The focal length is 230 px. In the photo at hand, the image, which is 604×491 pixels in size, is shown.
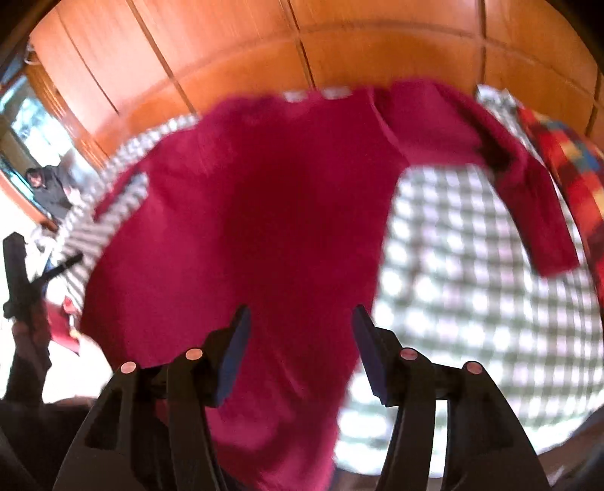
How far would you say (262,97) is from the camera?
0.38 metres

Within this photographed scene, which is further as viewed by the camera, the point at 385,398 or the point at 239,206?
the point at 239,206

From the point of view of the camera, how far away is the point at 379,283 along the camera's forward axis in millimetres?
208

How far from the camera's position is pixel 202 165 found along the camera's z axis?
12.98 inches

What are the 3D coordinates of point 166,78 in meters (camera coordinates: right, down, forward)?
(-0.419, -0.542, 0.464)

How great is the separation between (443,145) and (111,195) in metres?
0.76

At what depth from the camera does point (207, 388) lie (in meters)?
0.07

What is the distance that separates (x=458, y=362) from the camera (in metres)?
0.16

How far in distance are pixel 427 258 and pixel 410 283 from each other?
0.03m

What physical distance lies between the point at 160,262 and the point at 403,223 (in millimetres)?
301

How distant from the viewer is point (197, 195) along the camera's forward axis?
300 millimetres

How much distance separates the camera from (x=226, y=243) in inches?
9.98

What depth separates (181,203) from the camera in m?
0.30

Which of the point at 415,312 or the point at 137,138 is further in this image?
the point at 137,138

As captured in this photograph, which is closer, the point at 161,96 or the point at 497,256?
the point at 497,256

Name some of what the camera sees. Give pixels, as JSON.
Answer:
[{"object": "person", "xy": [49, 185]}]

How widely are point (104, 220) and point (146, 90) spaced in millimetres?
455

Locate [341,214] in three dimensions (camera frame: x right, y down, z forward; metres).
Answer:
(0.039, -0.044, 0.243)
